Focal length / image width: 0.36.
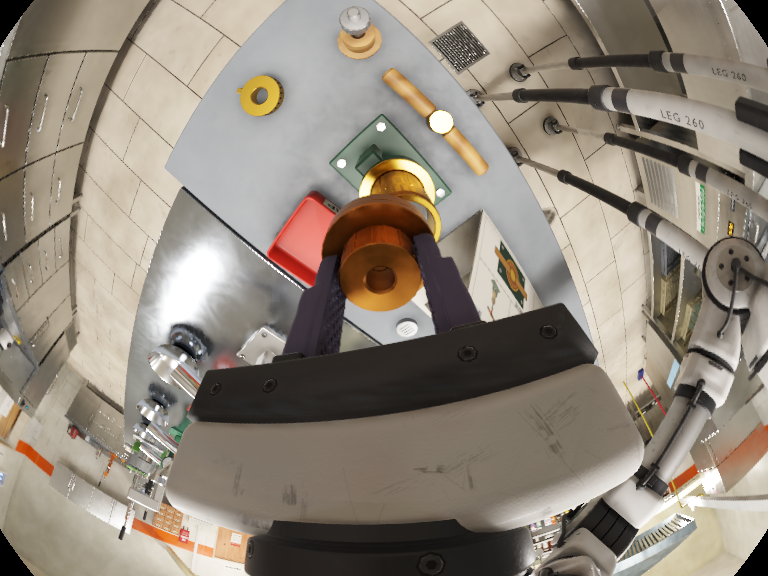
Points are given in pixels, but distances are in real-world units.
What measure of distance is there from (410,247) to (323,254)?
0.165 ft

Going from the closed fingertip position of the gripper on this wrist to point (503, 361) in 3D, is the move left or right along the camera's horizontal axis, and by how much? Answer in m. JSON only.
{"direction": "right", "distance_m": 0.029}

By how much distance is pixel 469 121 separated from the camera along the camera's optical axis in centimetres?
31.5

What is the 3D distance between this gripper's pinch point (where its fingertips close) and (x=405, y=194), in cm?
6.3

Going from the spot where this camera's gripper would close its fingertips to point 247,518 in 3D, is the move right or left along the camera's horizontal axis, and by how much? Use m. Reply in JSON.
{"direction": "left", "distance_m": 0.024}

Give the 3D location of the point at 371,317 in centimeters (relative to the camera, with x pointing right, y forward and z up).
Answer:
(-2.4, 51.2, -5.6)

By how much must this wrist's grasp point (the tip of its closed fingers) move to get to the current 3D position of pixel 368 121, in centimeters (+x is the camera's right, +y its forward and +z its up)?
(-1.8, 16.4, 20.5)

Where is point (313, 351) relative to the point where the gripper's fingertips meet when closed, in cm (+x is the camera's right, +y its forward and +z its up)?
(-2.2, -6.1, -3.7)

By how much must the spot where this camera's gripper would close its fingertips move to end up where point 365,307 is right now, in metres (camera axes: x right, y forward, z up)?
(-0.007, -0.005, -0.026)

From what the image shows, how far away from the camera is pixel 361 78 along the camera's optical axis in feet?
0.918

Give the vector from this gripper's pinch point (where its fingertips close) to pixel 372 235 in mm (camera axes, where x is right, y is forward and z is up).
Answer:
(-3, -19, 10)

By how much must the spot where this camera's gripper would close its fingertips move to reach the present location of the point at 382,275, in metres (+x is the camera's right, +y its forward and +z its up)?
(0.002, 0.002, -0.008)

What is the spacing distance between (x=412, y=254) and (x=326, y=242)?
5.0cm

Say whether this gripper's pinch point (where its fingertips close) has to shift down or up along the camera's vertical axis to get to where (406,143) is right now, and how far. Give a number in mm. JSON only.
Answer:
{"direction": "up", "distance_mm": 175}

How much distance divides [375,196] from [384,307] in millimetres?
61

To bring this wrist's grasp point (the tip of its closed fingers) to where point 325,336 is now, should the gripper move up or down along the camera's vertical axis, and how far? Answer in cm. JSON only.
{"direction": "down", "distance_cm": 3.4}

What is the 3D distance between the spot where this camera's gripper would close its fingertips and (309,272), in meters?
0.309

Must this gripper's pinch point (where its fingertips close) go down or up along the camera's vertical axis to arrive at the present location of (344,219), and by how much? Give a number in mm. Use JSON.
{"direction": "up", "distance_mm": 21}

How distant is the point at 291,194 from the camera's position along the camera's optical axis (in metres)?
0.371

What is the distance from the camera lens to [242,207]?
376 mm
